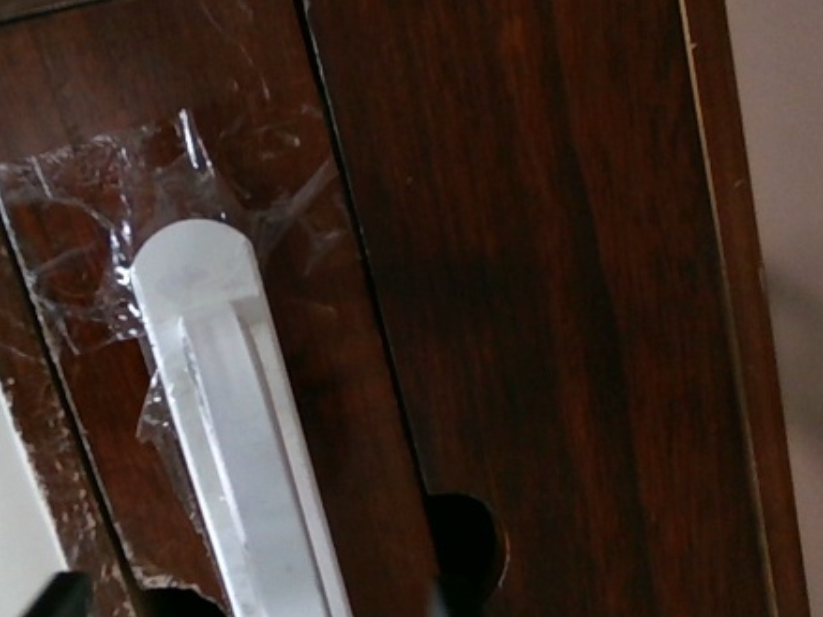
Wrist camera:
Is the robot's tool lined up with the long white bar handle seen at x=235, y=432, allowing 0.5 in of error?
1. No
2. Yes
1. No
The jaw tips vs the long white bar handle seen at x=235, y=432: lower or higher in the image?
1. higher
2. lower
2. lower
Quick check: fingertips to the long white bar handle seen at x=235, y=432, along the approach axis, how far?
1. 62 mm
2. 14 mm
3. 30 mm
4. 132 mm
2. 14 mm
